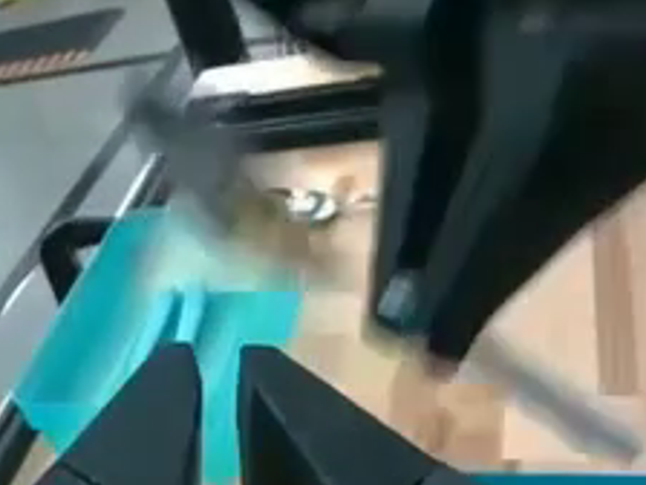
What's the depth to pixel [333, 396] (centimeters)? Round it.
9
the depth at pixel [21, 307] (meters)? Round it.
2.20
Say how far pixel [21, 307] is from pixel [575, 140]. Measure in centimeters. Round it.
215
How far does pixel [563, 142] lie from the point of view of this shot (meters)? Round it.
0.21
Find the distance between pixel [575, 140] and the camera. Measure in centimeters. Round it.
21
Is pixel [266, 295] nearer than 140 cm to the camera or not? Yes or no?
yes
